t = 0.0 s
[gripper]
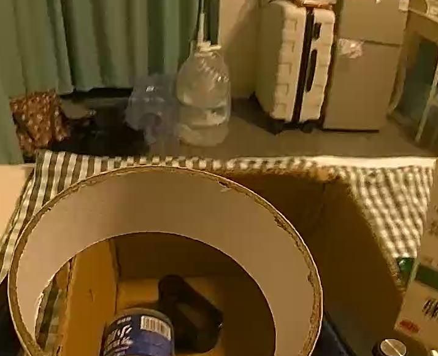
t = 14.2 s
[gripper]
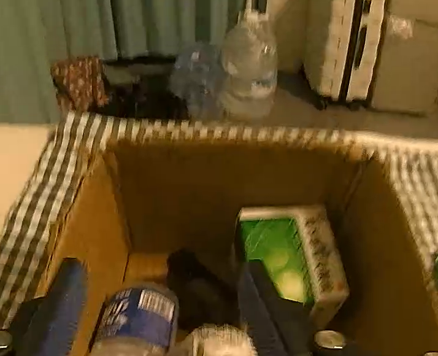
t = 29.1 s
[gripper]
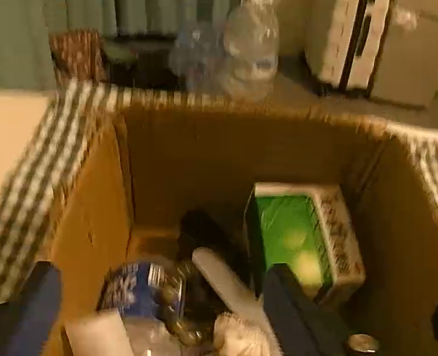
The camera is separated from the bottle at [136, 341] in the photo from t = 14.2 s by 0.24 m.
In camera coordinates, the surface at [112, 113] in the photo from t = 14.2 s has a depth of 1.47 m.
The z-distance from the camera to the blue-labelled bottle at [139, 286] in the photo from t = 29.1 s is 0.24 m.
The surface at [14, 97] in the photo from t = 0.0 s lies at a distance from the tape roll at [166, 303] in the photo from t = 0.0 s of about 1.52 m.
